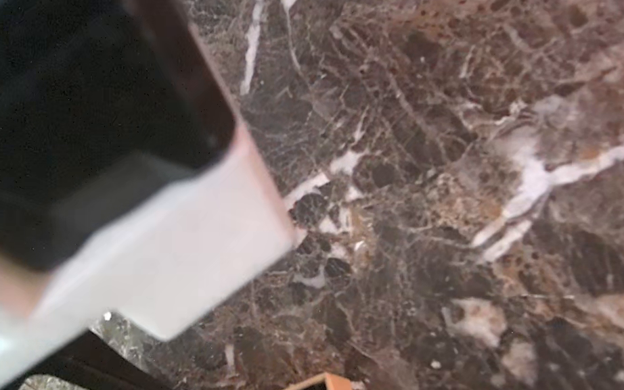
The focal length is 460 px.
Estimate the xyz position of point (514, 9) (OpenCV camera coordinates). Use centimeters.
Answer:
(6.2, -5.3, 17.2)

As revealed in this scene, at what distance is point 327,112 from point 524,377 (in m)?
0.105

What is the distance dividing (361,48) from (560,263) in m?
0.098

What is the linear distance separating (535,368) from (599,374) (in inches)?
0.54

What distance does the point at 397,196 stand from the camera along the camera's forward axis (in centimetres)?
16.1

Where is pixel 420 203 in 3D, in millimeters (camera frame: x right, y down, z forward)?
(34, 4, 157)

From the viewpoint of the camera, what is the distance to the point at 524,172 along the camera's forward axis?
151mm

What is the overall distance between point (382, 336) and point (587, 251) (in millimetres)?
58

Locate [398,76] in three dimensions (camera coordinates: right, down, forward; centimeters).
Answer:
(2.8, -3.7, 17.7)

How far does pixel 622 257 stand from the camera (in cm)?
13.4

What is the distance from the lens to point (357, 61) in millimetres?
186

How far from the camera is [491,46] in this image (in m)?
0.170

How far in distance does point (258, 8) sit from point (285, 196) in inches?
3.41

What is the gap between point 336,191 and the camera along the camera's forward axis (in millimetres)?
169

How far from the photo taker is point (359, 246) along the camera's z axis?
0.158 metres

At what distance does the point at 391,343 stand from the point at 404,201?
0.144ft

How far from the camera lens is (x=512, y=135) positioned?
156mm

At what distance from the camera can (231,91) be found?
0.666ft
